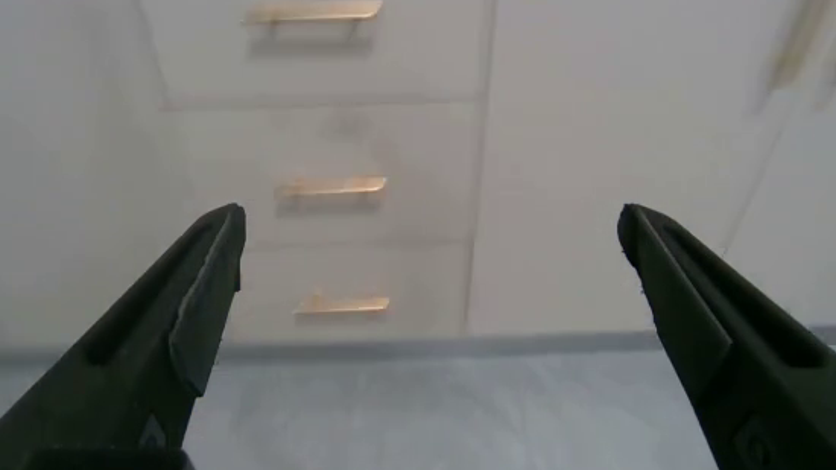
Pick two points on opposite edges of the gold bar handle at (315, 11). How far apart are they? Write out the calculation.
Real size ≈ 15.6 cm
Edge pixels: (246, 13), (378, 10)
Apparent size = sqrt((378 - 246)^2 + (13 - 10)^2) = 132 px
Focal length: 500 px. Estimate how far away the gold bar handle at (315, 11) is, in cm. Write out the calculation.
Distance = focal length * real size / apparent size = 500 * 15.6 / 132 = 59.1 cm
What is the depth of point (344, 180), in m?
0.733
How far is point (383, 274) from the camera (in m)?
0.860
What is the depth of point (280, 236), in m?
0.792
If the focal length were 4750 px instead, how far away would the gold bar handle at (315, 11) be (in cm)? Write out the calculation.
Distance = focal length * real size / apparent size = 4750 * 15.6 / 132 = 561.4 cm
